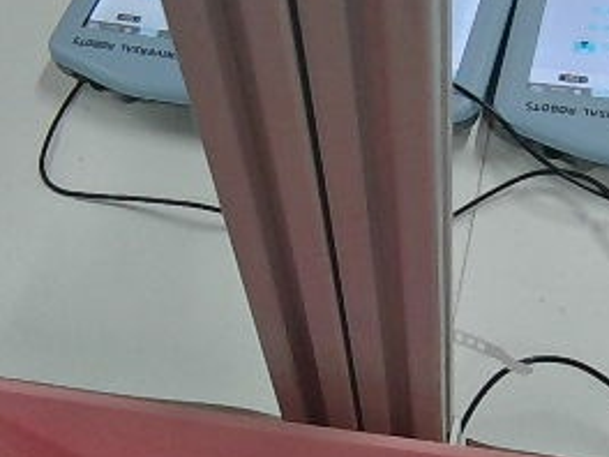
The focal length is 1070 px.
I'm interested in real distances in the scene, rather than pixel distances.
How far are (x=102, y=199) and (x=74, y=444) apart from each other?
33.2 cm

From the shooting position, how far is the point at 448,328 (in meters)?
0.343

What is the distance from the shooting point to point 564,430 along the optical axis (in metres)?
0.556

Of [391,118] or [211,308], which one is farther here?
[211,308]

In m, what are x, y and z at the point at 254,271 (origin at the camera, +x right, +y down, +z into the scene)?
(-0.015, 0.013, 0.320)

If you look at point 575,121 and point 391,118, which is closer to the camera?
point 391,118

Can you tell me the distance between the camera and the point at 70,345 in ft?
2.081

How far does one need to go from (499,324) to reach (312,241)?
32.7 centimetres

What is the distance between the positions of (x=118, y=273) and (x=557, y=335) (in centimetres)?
26.7

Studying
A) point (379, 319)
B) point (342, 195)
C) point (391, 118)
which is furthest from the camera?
point (379, 319)

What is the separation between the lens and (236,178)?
0.285m

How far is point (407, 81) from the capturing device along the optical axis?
0.799 feet

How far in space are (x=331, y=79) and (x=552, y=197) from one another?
432mm

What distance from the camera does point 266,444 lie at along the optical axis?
35.3 centimetres

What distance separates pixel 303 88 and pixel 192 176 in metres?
0.454

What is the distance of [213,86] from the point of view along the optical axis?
259 millimetres

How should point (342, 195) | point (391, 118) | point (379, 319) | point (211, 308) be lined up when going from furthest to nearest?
point (211, 308)
point (379, 319)
point (342, 195)
point (391, 118)

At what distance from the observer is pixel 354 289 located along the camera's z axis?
316mm

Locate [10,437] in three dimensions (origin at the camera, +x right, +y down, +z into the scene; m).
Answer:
(-0.108, 0.077, 0.394)

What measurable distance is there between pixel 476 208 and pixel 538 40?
0.412 feet

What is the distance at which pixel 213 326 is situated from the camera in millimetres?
629

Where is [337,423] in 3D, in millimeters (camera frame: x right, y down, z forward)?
(12, 72, 388)
